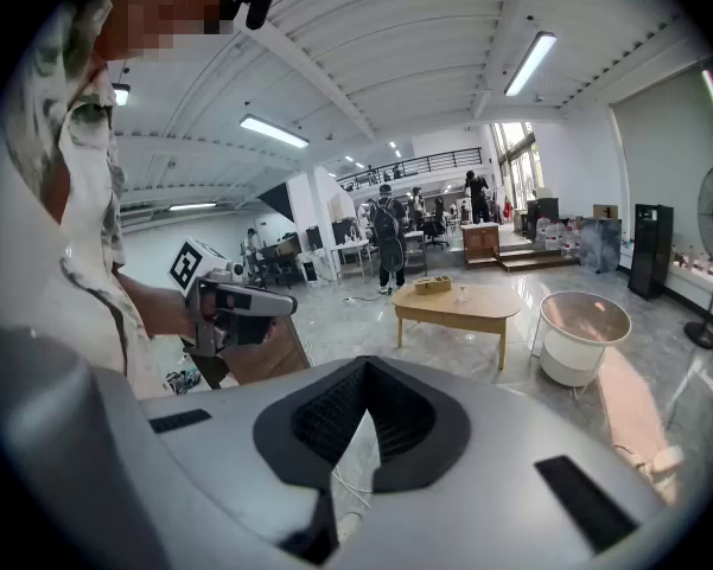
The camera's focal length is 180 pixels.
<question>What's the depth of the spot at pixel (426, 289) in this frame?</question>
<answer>I'd estimate 1462 millimeters.</answer>
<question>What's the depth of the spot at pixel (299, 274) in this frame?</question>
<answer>I'd estimate 4907 millimeters.</answer>
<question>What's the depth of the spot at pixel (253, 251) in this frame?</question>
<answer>I'd estimate 5140 millimeters.</answer>
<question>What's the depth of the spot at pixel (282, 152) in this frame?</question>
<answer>I'd estimate 3087 millimeters.</answer>
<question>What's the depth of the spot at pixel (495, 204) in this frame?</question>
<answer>I'd estimate 5481 millimeters.</answer>
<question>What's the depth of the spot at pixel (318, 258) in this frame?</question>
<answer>I'd estimate 4009 millimeters.</answer>
